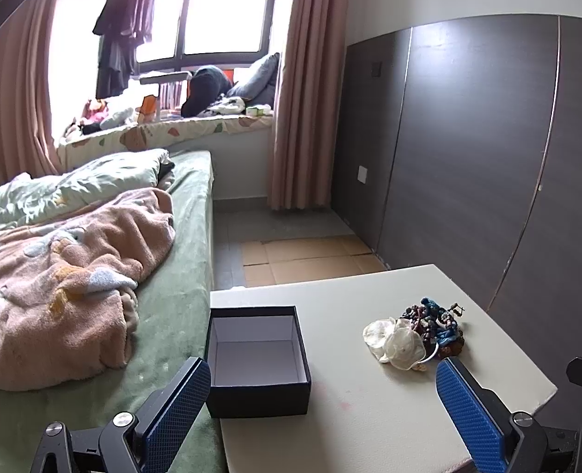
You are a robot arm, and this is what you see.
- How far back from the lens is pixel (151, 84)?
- Close to 156 centimeters.
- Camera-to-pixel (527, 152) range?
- About 56 centimeters.
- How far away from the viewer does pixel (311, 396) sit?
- Roughly 28 centimeters.
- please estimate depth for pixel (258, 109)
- It's about 171 centimeters away.
